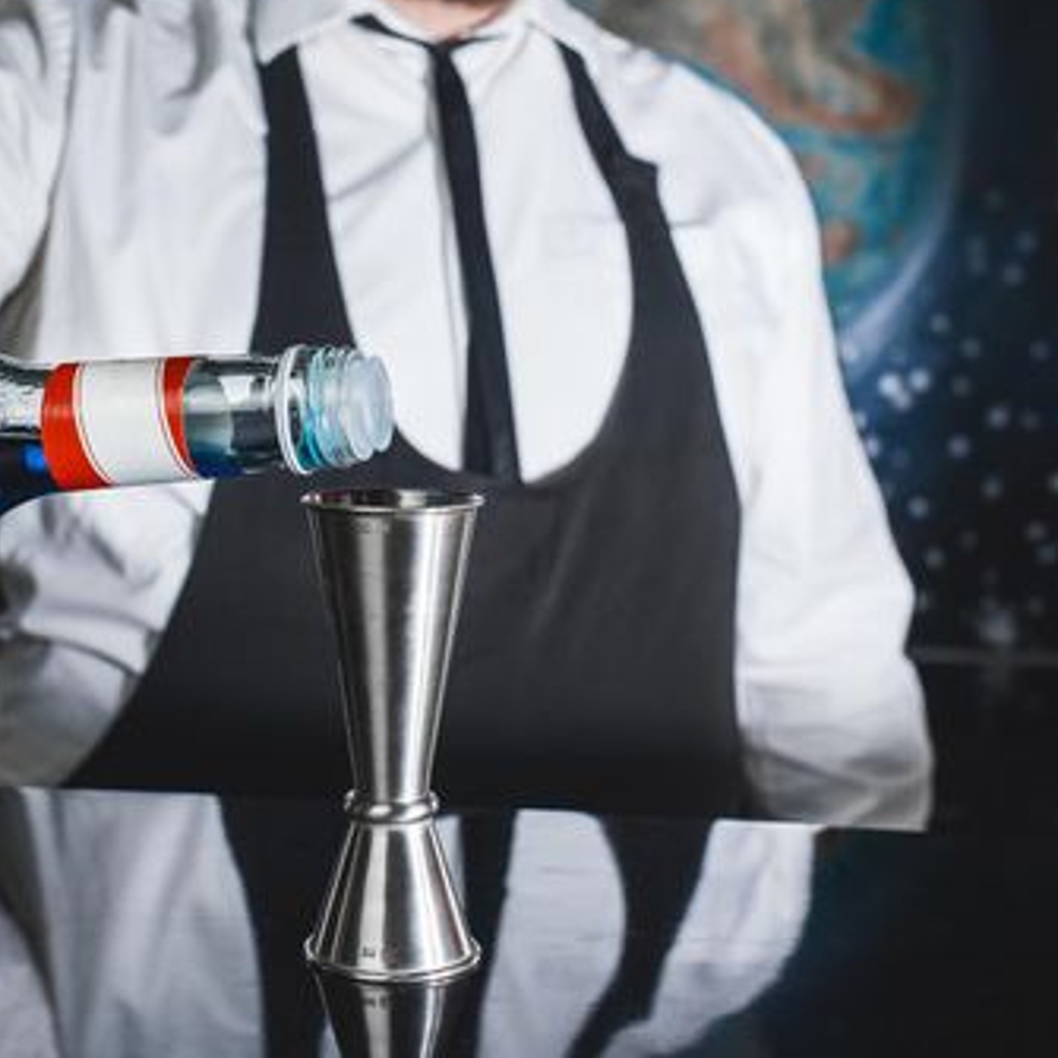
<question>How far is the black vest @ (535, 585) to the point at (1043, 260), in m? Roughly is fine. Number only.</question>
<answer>0.7</answer>
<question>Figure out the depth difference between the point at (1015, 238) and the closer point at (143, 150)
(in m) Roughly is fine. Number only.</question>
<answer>0.5</answer>
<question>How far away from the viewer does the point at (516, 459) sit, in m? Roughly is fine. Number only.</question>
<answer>1.3</answer>
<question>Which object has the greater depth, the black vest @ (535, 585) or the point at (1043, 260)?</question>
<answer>point at (1043, 260)</answer>
